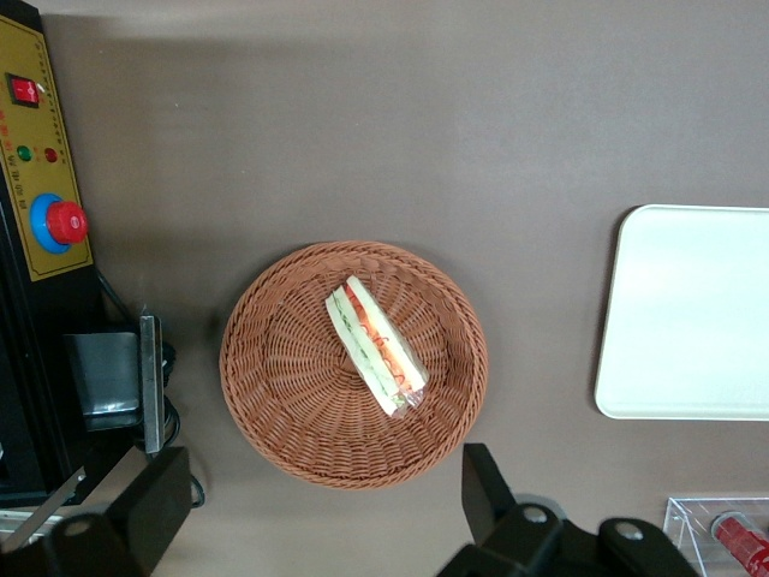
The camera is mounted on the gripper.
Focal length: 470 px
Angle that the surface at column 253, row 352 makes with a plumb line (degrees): 32
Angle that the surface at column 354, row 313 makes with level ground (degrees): 48
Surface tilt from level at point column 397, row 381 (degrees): 45
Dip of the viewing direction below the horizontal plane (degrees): 77
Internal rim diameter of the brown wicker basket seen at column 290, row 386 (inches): 10.8
